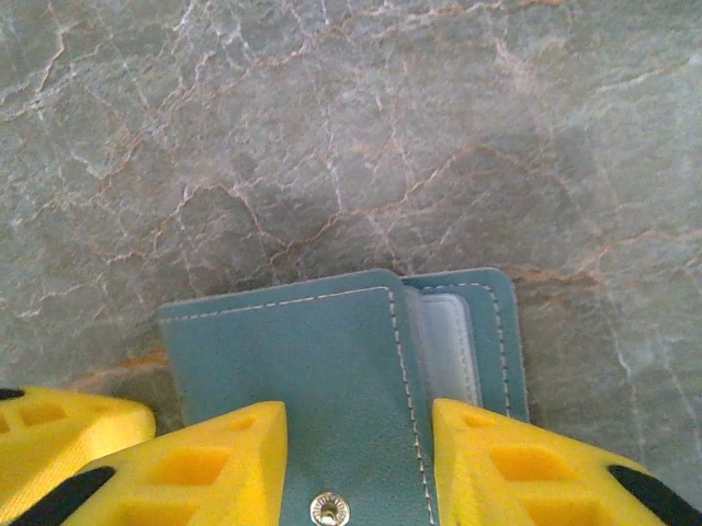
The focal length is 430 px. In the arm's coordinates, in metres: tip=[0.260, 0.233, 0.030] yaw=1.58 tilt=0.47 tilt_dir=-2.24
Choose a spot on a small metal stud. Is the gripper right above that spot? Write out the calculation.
Small metal stud: pixel (330, 510)
Spot straight below the gripper: (357, 420)
Gap right in the image ≈ -0.006 m
Gap up in the image ≈ -0.023 m
Image right, in the arm's axes = (cos(yaw), sin(yaw)) = (cos(1.58), sin(1.58)) = (-0.009, 1.000)
Image up, in the arm's axes = (-sin(yaw), cos(yaw)) = (-1.000, -0.009)
Move = gap right * image right + gap up * image up = -0.006 * (-0.009, 1.000) + (-0.023) * (-1.000, -0.009) = (0.023, -0.006) m
Goal = tip + move = (0.260, 0.233) + (0.023, -0.006) = (0.283, 0.227) m
Length of the move = sqrt(0.023^2 + (-0.006)^2) = 0.024 m
Lined up (within 0.02 m)? 0.024 >= 0.02, so no
